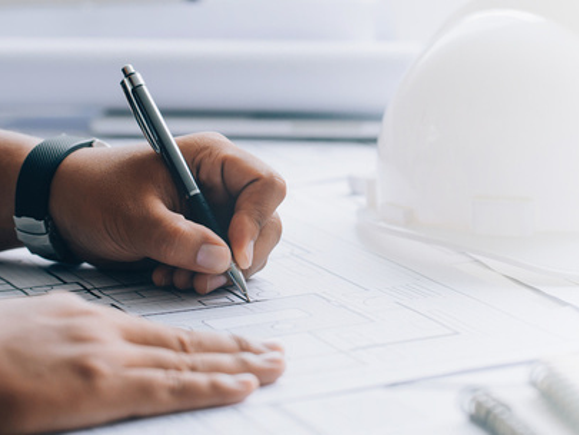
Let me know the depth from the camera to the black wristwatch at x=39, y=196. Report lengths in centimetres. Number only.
77.1

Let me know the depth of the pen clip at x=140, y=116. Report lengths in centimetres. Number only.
75.3

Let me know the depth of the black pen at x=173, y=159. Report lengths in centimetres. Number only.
74.2

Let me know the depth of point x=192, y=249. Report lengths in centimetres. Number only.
71.4

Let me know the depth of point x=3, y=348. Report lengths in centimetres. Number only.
58.8

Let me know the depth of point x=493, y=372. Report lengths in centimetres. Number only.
63.1

